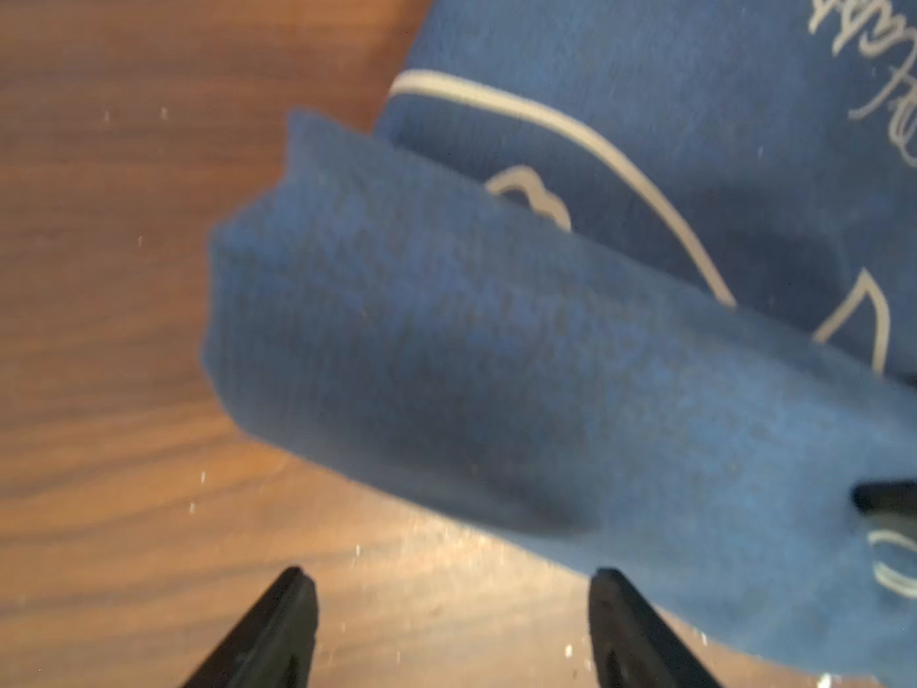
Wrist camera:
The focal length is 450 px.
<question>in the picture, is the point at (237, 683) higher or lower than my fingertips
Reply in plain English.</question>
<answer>In the picture, the point at (237, 683) appears lower than the fingertips.</answer>
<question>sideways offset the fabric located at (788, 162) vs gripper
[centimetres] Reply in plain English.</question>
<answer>The lateral move that lines the hand up with the fabric located at (788, 162) is 11.3cm right.</answer>
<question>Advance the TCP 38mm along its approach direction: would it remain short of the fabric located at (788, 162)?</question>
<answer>Yes</answer>
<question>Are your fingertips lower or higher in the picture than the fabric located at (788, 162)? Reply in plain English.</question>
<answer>In the picture, the fingertips appear lower than the fabric located at (788, 162).</answer>
